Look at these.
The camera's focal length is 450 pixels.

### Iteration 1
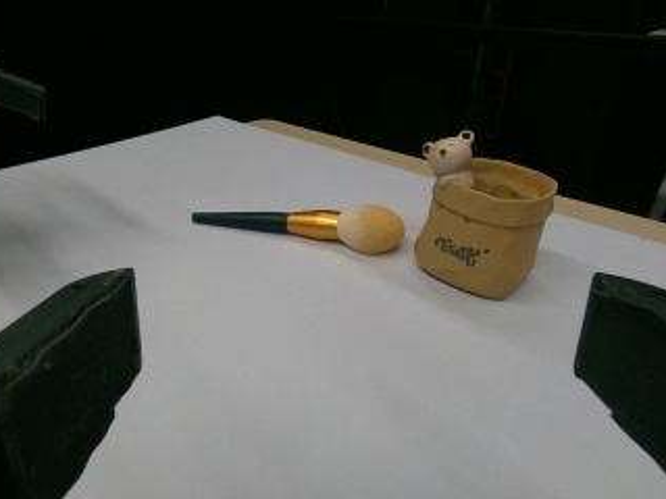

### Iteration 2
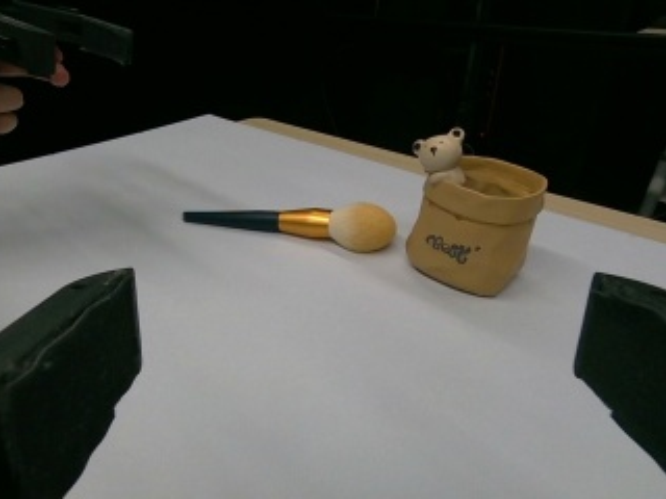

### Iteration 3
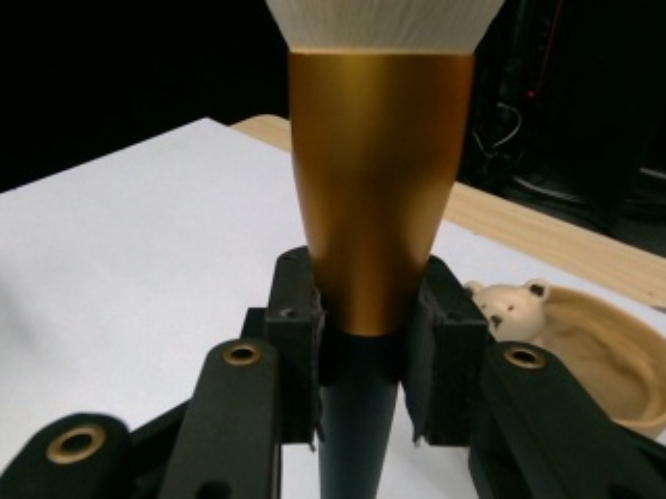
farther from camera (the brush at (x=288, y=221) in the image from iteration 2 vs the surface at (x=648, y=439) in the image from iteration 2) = The brush at (x=288, y=221) in the image from iteration 2
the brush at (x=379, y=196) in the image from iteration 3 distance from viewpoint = 6.7 cm
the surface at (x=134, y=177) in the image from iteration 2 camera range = 49.9 cm
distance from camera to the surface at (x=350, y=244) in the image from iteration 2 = 36.1 cm
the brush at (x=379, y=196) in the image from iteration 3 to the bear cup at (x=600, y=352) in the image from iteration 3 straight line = 20.0 cm
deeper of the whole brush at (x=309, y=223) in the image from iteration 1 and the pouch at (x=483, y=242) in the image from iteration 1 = The whole brush
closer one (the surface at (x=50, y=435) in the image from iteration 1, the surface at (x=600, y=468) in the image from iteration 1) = The surface at (x=50, y=435) in the image from iteration 1
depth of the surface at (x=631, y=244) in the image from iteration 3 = 151.5 cm
